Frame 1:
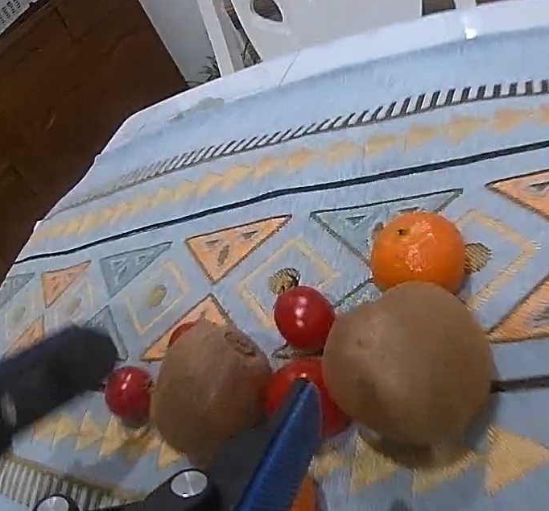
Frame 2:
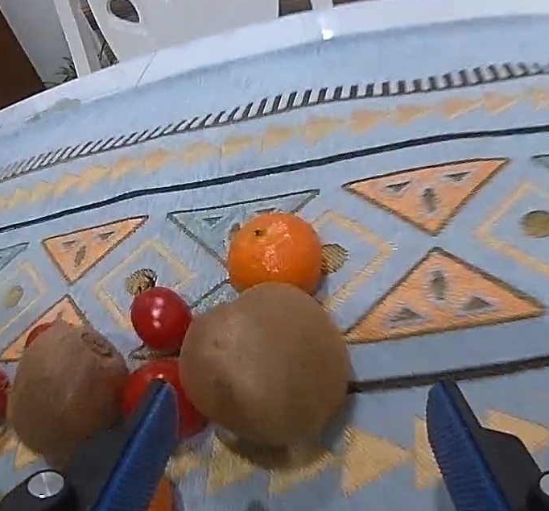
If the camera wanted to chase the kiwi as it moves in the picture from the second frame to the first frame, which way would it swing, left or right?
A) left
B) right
B
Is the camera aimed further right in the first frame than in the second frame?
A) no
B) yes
A
